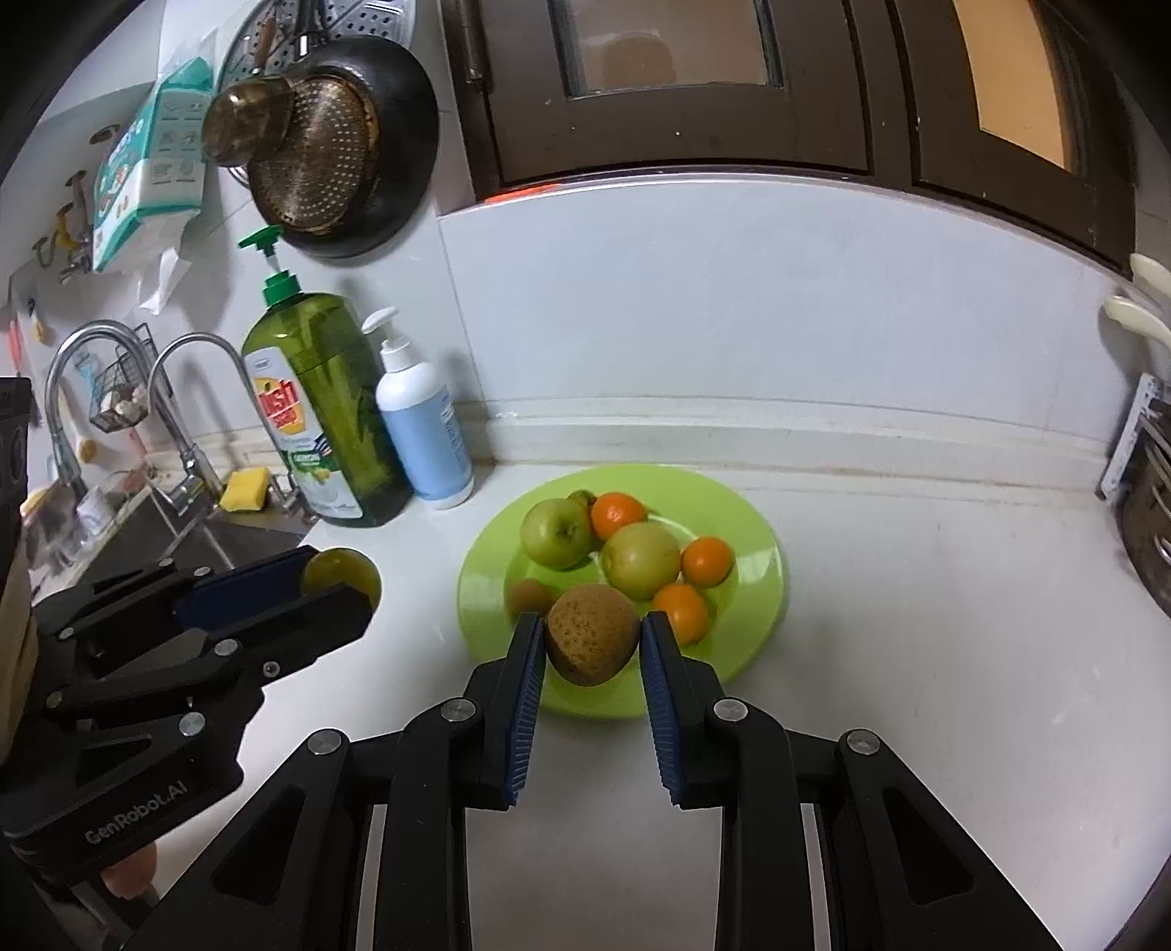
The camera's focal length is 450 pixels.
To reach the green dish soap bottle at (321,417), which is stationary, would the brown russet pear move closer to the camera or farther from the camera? farther
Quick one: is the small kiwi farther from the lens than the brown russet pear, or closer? farther
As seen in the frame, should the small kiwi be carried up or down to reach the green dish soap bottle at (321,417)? up
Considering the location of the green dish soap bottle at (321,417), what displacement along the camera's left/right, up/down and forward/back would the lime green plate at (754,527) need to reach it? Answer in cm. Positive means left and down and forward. (+33.9, -8.9, +1.3)
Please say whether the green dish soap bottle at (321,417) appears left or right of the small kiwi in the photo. left
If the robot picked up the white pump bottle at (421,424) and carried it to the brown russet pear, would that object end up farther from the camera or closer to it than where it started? closer
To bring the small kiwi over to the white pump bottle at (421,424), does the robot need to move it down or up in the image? up
